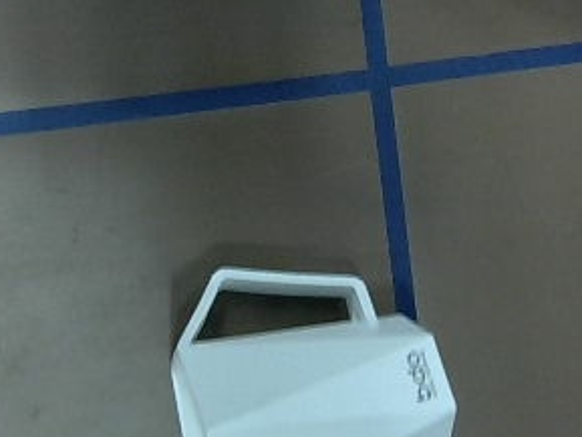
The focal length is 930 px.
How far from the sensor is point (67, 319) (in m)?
0.413

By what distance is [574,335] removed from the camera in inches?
18.37

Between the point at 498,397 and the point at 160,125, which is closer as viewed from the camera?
the point at 160,125

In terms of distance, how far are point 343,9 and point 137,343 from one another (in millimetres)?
177

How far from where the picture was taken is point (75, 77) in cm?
40.2

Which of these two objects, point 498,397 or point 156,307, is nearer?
point 156,307

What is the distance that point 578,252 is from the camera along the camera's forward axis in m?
0.462

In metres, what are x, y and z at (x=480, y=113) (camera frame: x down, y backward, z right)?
(-0.050, -0.443, 0.091)

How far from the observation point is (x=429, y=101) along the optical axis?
0.437 m

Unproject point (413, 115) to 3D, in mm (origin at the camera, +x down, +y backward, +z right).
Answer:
(-48, -436, 58)

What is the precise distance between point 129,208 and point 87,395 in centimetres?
8.5

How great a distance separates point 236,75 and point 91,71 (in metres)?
0.063

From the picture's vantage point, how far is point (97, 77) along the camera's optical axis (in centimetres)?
40.4

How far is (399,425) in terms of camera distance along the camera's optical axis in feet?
1.250

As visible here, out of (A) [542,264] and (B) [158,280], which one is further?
(A) [542,264]

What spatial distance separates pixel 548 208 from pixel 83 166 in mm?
223

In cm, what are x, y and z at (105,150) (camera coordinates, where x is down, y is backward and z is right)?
(-3.0, -40.9, -8.0)

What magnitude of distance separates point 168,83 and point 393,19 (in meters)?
0.108

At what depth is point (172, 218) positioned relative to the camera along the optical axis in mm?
418

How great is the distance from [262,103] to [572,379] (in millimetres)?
211

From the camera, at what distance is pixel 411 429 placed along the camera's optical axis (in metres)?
0.383
